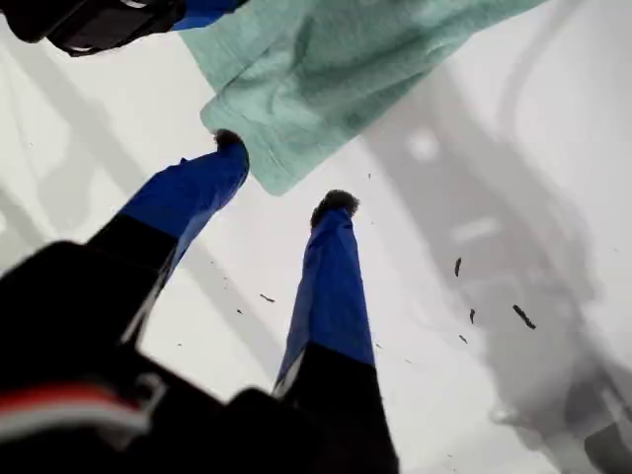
Taking depth into account, the spot at pixel <277, 89> and the spot at pixel <370, 141> are 5 cm apart.
Taking depth into account, the spot at pixel <86, 124> and the spot at pixel <195, 276> are 12 cm apart.
Taking depth into account, the spot at pixel <522, 289> and the spot at pixel <491, 127> are 8 cm apart.
The spot at pixel <277, 89> is at a depth of 24 cm.
Ranking the spot at pixel <86, 124> and the spot at pixel <522, 289> by depth, the farther comes out as the spot at pixel <86, 124>.
